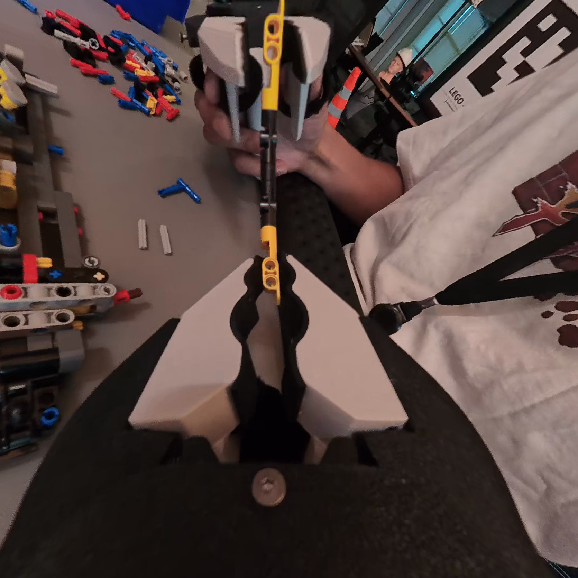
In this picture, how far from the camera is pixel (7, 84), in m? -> Looks like 0.129m.
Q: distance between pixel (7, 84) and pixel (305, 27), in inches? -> About 5.9in, straight-line.
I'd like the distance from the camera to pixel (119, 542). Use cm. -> Estimated at 4.1cm.
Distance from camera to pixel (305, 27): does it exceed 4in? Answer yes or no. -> Yes
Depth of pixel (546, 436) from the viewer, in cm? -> Close to 21.0cm.
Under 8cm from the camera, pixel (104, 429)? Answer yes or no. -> Yes
